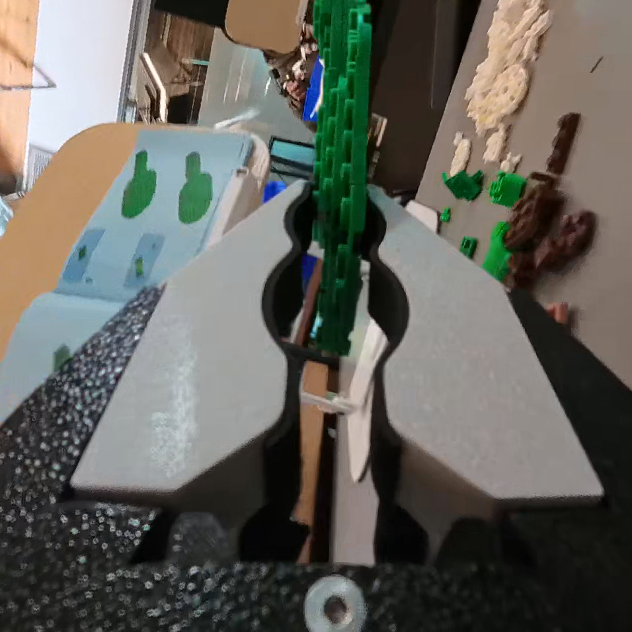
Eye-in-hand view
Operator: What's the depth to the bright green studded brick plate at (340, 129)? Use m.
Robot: about 0.119 m
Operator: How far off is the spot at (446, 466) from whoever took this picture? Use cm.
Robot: about 6.9 cm
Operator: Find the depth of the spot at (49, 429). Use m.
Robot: about 0.074 m
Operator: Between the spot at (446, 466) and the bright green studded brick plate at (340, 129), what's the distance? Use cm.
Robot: about 8.0 cm
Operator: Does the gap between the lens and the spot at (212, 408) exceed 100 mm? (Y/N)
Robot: N
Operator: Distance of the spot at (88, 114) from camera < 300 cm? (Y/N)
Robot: N
